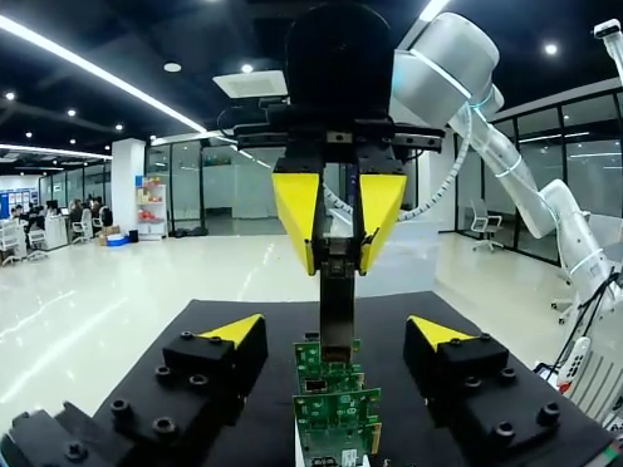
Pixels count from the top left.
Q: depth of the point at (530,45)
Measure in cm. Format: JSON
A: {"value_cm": 158}
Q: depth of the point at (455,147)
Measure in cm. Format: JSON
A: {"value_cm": 506}
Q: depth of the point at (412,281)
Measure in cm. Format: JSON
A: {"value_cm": 242}
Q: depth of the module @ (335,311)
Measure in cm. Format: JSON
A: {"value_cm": 10}
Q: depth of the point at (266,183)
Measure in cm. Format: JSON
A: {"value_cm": 563}
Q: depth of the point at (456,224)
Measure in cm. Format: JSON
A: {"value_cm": 534}
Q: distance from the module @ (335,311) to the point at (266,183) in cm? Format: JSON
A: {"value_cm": 573}
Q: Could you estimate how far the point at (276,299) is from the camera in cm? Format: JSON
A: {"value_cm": 254}
